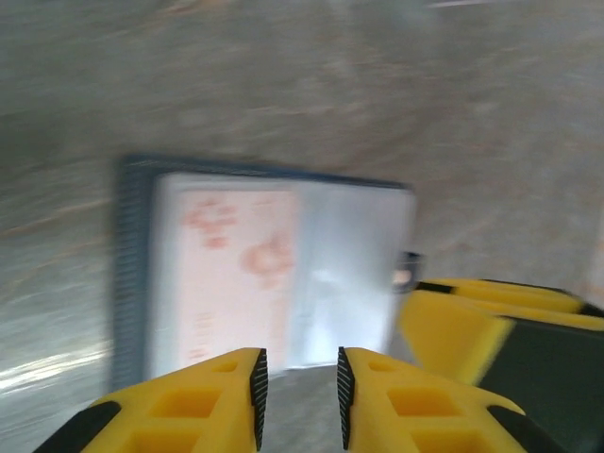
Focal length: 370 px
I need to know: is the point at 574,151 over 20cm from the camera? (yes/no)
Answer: Yes.
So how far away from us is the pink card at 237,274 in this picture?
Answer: 15.5cm.
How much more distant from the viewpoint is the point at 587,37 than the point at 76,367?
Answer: 21.2cm.
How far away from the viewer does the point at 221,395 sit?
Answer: 6.7cm.
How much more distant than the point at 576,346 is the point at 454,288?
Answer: 5.0cm.
